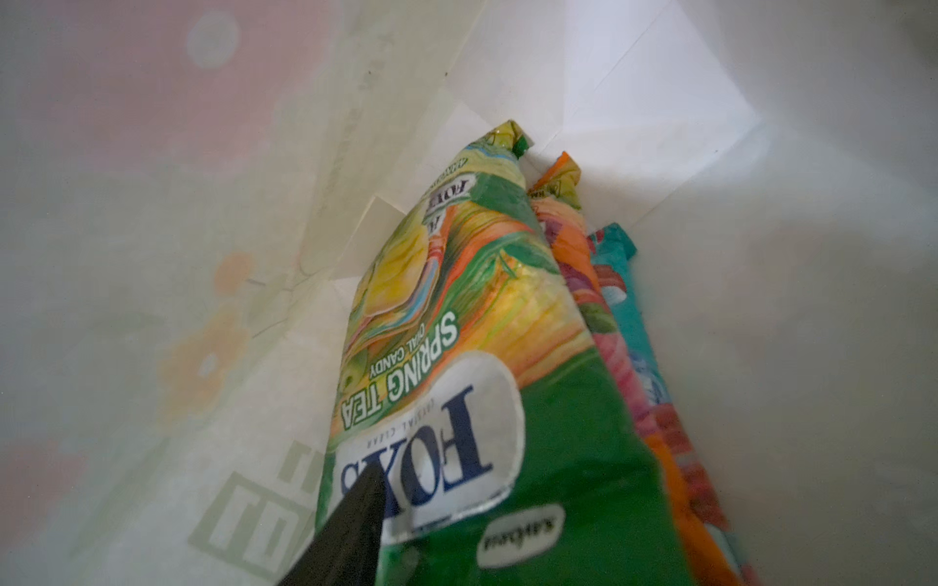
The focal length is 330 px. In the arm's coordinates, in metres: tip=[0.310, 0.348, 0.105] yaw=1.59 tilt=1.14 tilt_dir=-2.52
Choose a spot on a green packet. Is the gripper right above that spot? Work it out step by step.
Green packet: at (480, 404)
Going straight down, the gripper lands at: (464, 478)
Gap right in the image ≈ 0.017 m
Gap up in the image ≈ 0.018 m
Image right, in the arm's axes = (cos(yaw), sin(yaw)) = (cos(1.59), sin(1.59)) = (-0.019, 1.000)
Image up, in the arm's axes = (-sin(yaw), cos(yaw)) = (-1.000, -0.019)
Move = gap right · image right + gap up · image up = 0.017 · (-0.019, 1.000) + 0.018 · (-1.000, -0.019) = (-0.018, 0.017) m
Target = tip + move = (0.310, 0.348) + (-0.018, 0.017) = (0.292, 0.365) m
Length of the move = √((-0.018)² + 0.017²) = 0.025 m
Lined up (within 0.02 m)? 0.025 ≥ 0.02, so no
